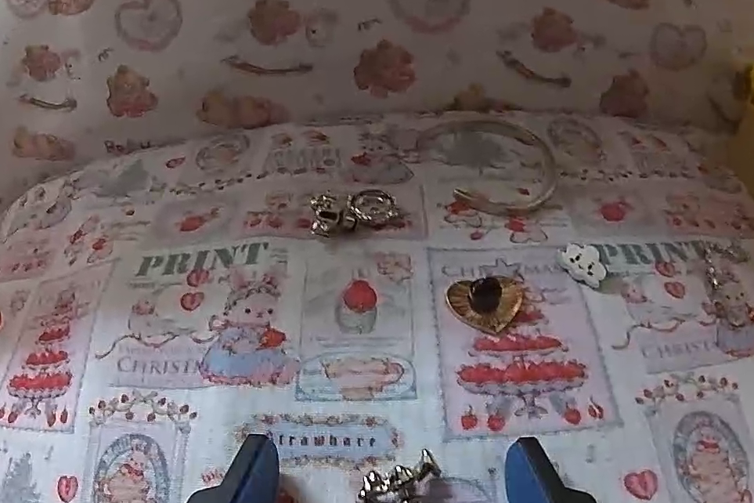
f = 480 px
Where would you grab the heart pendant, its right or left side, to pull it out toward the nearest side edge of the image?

Right.

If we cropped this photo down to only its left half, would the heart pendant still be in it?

No.

